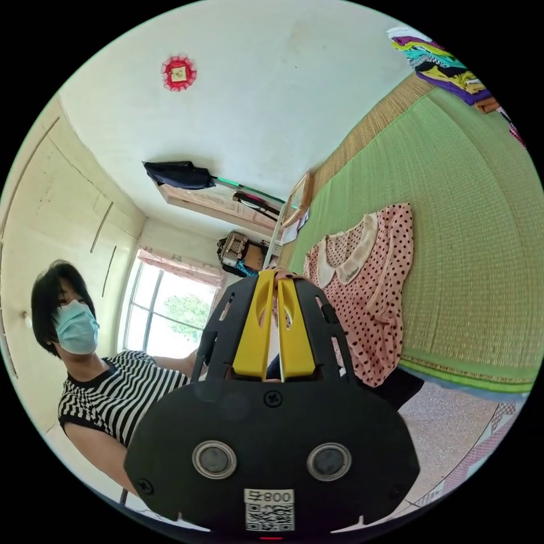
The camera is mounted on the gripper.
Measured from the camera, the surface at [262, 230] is 91.7 inches away.
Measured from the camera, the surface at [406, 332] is 8.7 inches away.
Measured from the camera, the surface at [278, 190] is 52.2 inches away.
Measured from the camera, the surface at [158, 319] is 110.9 inches away.
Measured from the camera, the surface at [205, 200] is 73.4 inches away.
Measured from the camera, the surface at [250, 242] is 107.0 inches away.
